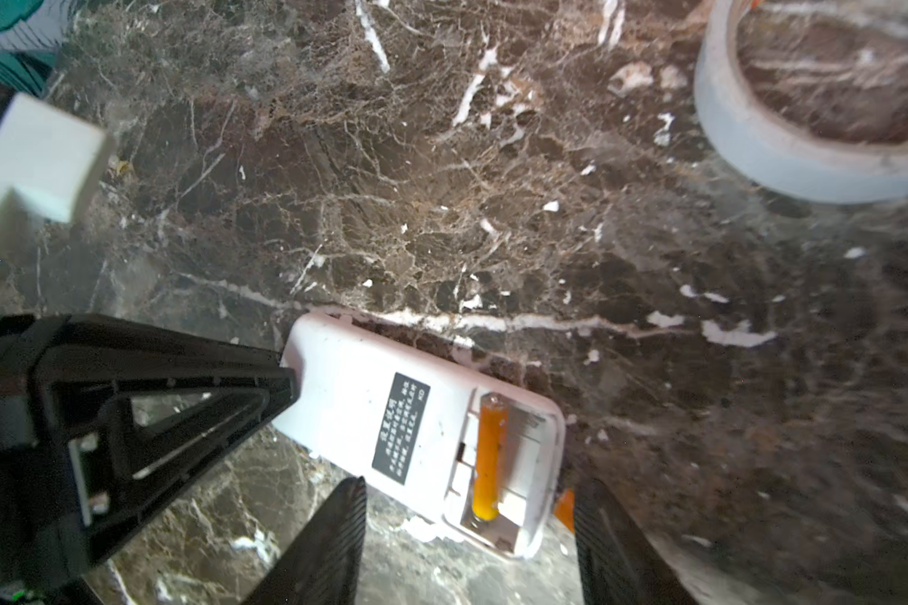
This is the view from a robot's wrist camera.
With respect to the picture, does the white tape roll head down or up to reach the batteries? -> down
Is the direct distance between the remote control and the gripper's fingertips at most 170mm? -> Yes
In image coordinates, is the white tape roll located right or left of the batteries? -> right
